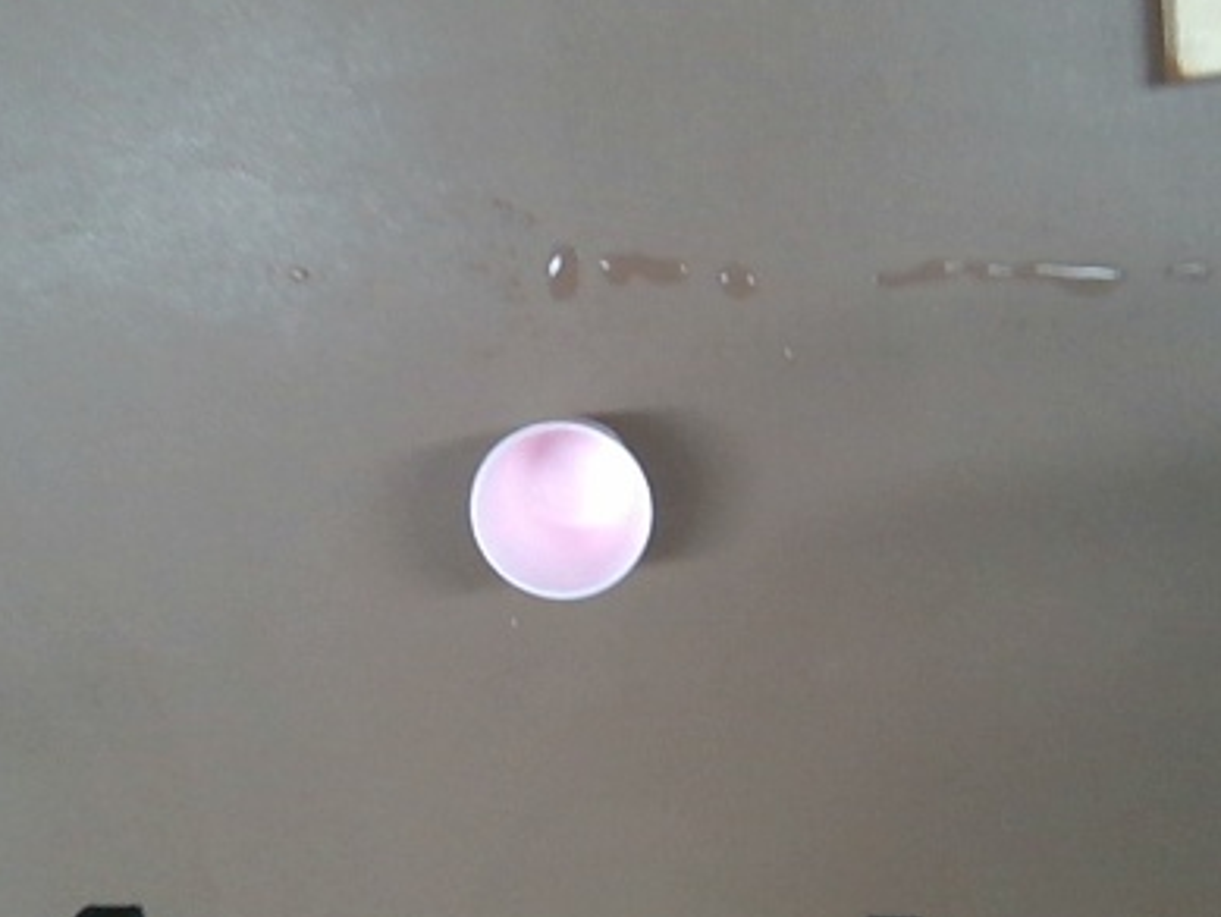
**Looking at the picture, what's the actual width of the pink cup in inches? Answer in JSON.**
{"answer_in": 3.3}

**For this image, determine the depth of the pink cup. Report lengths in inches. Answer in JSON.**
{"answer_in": 23.7}

